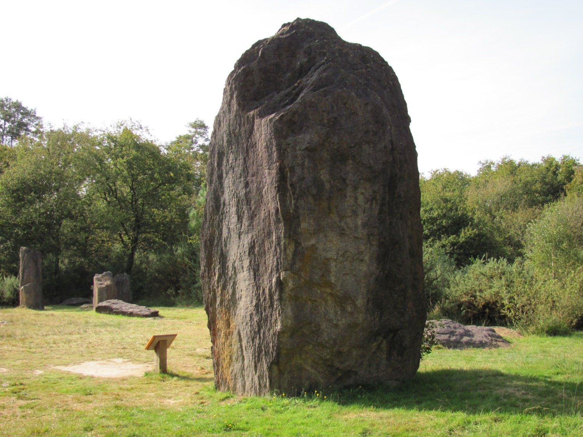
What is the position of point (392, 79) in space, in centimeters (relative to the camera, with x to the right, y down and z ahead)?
(146, -202, 724)

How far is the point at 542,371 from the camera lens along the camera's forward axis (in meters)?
7.16

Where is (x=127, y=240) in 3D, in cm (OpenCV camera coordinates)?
(-1020, 137, 3117)

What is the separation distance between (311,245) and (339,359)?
145cm

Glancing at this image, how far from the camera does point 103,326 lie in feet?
48.3

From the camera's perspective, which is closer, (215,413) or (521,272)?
(215,413)

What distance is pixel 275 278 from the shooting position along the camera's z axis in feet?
20.0

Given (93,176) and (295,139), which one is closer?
(295,139)

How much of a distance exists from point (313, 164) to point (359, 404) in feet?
9.32

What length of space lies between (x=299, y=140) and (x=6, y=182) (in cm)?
2532

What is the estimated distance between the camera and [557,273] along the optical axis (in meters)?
15.3

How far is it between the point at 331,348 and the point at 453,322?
677cm

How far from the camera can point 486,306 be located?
15.1m

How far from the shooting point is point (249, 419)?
5453 mm

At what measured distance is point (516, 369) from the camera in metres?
7.43

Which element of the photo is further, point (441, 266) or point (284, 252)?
point (441, 266)

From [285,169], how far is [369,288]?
1.77 m

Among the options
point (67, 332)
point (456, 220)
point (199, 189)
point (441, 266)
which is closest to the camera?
point (67, 332)

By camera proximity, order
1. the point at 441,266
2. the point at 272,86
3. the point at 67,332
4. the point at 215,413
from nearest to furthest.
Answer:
the point at 215,413 < the point at 272,86 < the point at 67,332 < the point at 441,266

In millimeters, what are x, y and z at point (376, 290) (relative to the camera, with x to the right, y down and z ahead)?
(1041, 883, 6137)

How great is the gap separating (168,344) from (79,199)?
22.2 m

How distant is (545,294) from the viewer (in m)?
12.9

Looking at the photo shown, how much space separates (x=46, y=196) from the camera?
27328mm
